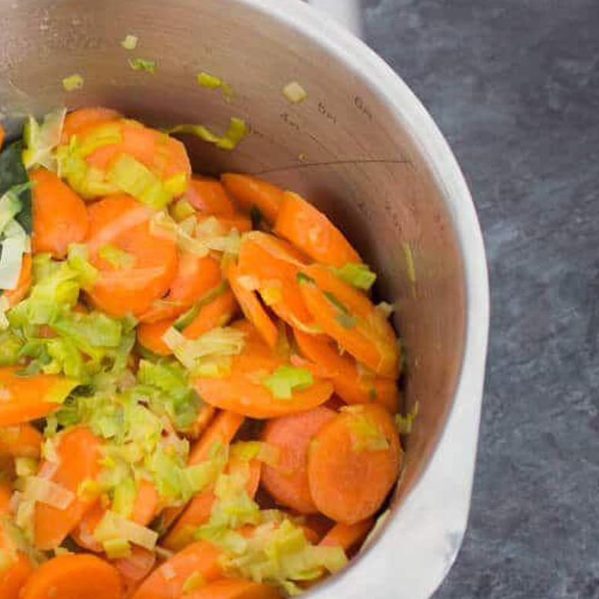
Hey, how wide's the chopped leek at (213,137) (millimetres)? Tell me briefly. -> I'd estimate 9 mm.
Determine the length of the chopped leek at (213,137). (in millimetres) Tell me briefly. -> About 24 mm.
